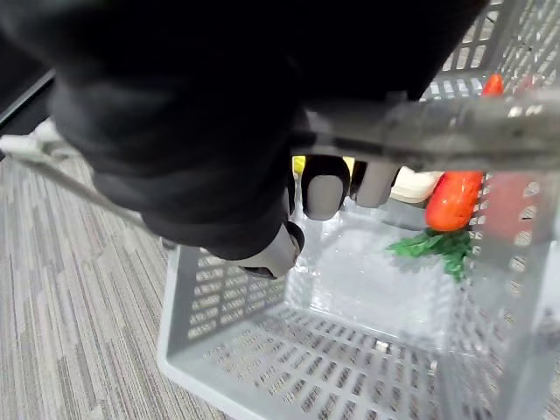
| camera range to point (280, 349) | 0.29 m |
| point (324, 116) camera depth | 0.07 m |
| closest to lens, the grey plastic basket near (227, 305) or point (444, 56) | point (444, 56) |
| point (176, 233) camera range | 0.08 m |
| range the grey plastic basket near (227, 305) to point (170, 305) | 0.08 m |
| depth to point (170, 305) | 0.25 m |
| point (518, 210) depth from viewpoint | 0.16 m |
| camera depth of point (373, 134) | 0.07 m |
